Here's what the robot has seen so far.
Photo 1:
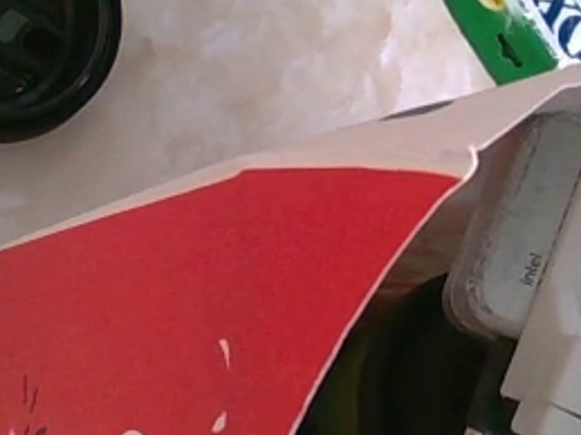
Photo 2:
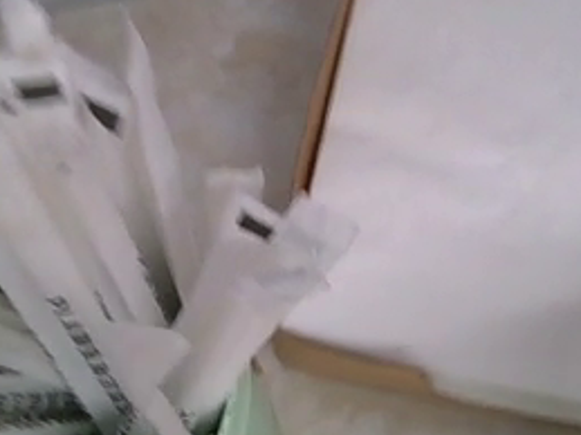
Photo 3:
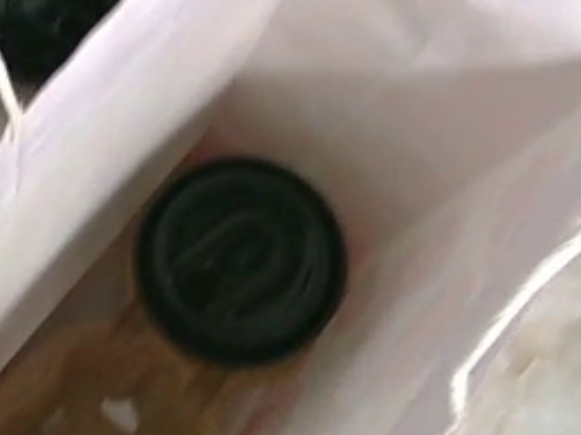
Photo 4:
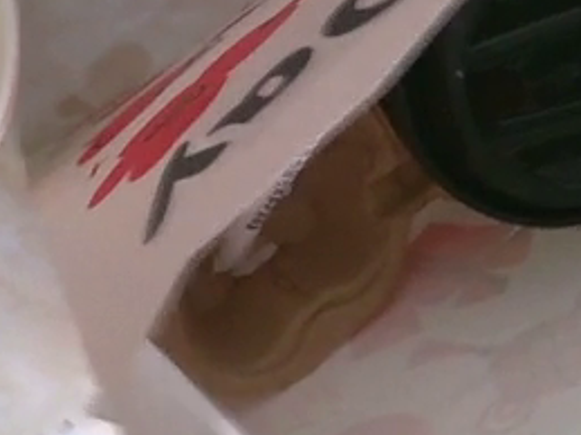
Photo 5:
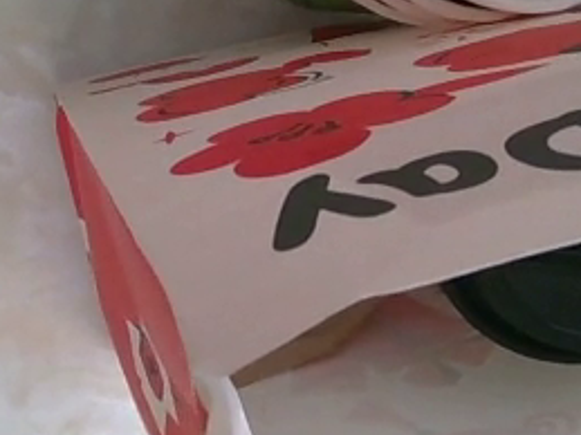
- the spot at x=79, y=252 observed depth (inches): 13.1
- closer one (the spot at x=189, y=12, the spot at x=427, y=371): spot at x=427, y=371
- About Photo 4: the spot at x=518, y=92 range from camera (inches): 9.8
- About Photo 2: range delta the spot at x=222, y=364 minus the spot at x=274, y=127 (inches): -9.1
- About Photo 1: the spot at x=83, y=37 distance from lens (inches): 12.5
